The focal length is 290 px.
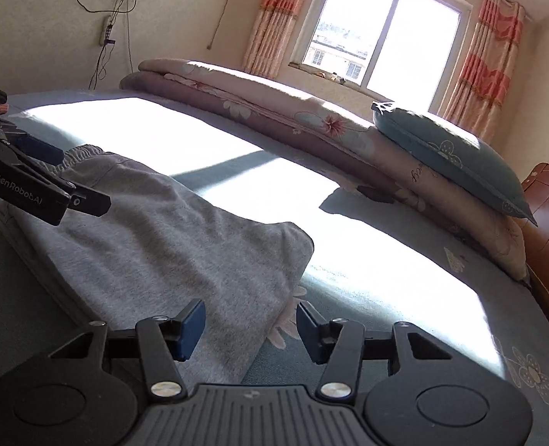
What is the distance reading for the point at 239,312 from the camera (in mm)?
259

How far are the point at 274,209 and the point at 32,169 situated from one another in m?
0.40

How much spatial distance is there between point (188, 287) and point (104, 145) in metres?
0.42

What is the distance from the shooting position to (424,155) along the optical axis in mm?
859

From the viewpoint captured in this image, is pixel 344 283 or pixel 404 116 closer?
pixel 344 283

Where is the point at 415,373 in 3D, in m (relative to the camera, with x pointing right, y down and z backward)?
(0.036, 0.037, -0.058)

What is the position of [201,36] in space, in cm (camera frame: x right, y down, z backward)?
(-60.8, -167.3, -210.3)

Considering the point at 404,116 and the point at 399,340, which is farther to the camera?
the point at 404,116

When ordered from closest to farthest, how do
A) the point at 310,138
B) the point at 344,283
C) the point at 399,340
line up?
the point at 399,340
the point at 344,283
the point at 310,138

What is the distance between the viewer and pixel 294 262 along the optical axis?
0.34 metres

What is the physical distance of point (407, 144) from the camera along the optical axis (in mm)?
876

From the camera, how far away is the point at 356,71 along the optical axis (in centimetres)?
236.0

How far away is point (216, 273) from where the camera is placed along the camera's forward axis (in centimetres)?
28.3

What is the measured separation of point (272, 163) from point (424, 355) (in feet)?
2.25

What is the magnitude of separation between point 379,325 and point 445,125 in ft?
2.86

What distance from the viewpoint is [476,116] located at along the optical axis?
6.071ft

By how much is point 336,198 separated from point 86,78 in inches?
67.39

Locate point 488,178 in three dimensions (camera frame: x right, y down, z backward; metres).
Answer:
(0.741, -0.162, -0.778)

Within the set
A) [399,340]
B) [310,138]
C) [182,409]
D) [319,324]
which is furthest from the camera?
[310,138]

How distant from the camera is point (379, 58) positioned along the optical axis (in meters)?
2.23

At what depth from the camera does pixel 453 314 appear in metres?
0.42

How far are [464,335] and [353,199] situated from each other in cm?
45.4

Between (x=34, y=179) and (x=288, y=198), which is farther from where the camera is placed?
(x=288, y=198)
